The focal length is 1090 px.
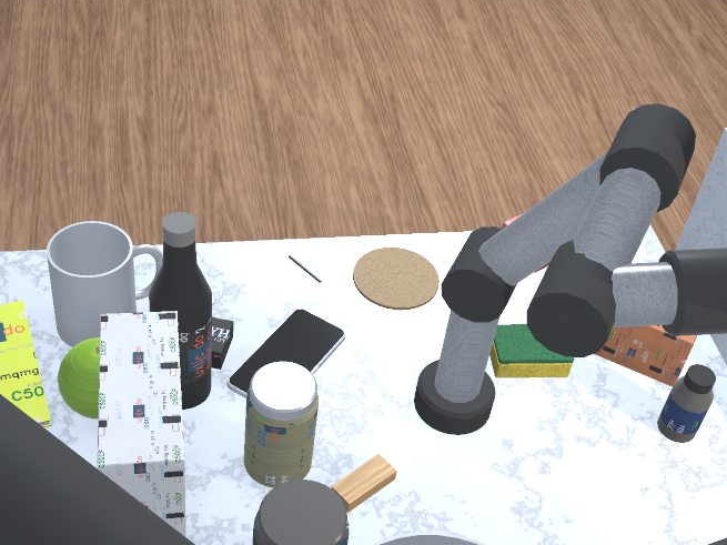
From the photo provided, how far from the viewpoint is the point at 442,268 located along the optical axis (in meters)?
1.33

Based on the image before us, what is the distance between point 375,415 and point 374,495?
101 mm

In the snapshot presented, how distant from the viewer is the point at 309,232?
2.35 metres

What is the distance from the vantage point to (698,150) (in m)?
2.73

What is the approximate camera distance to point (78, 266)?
1193 millimetres

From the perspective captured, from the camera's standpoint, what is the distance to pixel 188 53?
2795mm

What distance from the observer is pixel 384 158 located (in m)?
2.57

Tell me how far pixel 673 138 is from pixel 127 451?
19.37 inches

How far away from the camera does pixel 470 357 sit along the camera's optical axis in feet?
3.55

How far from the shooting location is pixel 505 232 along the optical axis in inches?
38.77

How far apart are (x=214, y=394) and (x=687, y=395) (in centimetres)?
49.4

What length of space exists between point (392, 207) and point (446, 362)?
1360 mm

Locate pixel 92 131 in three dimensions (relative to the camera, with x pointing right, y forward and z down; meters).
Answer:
(-0.622, 2.524, -0.324)

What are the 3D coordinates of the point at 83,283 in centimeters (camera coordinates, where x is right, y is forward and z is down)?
(-28.1, 110.5, 1.1)

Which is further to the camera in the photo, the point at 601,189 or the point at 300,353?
the point at 300,353
